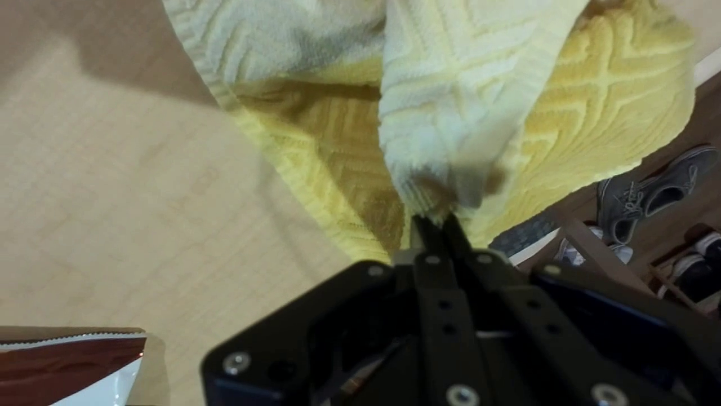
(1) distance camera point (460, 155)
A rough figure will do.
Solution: Approx. 0.16 metres.
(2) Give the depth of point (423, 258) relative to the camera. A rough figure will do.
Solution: Approx. 0.13 metres.
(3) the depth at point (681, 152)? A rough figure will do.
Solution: Approx. 1.29 metres.
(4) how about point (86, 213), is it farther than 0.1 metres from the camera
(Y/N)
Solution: Y.
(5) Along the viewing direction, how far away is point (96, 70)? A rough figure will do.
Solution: Approx. 0.20 metres.
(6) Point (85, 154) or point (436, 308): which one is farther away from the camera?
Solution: Point (85, 154).
